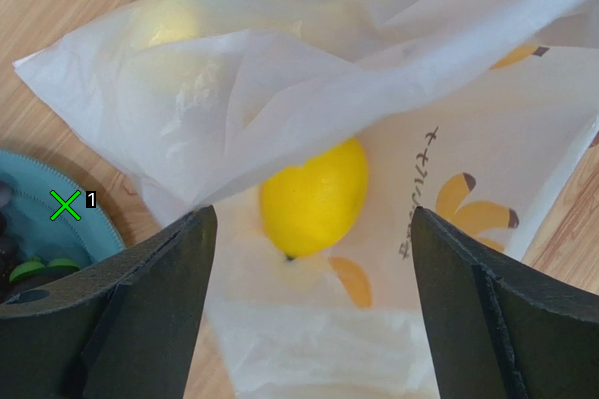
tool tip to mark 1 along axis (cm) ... 9.4
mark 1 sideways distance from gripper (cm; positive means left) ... 18.3
